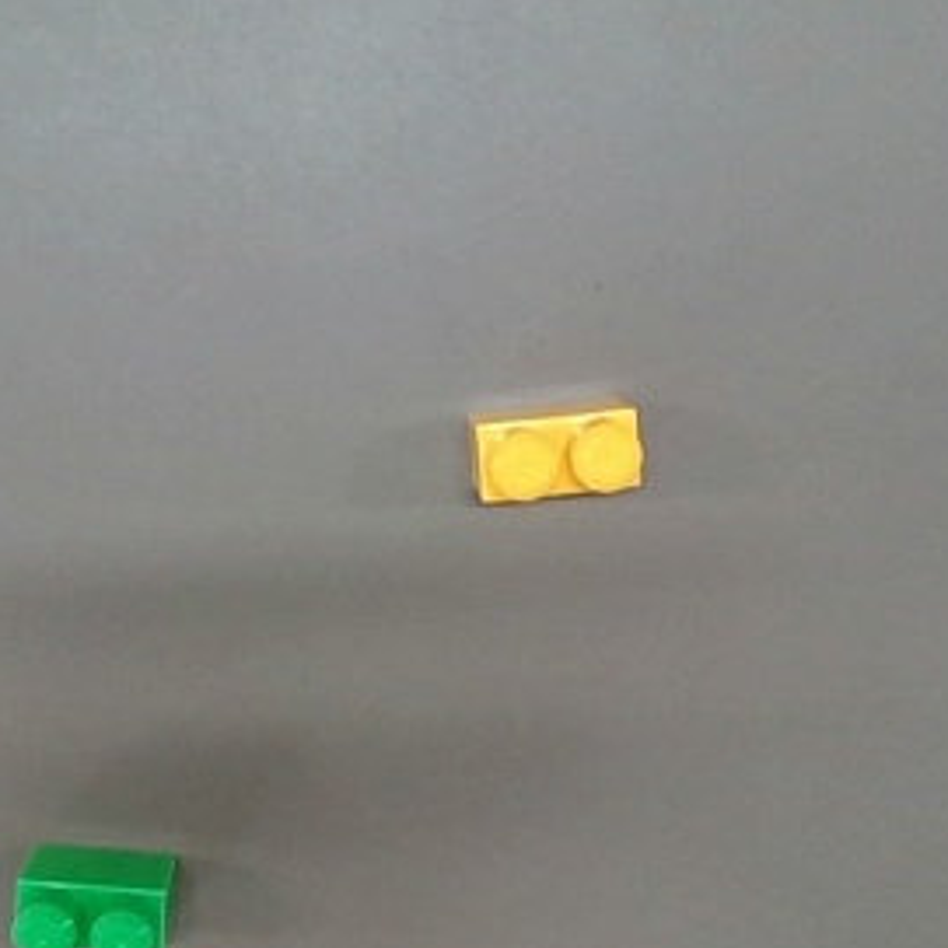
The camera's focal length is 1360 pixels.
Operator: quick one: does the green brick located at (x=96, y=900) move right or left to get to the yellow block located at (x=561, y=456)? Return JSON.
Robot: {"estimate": "right"}
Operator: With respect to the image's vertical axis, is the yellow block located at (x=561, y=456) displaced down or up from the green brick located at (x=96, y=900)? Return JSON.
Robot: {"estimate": "up"}
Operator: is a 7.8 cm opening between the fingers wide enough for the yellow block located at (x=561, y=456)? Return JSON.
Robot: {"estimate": true}
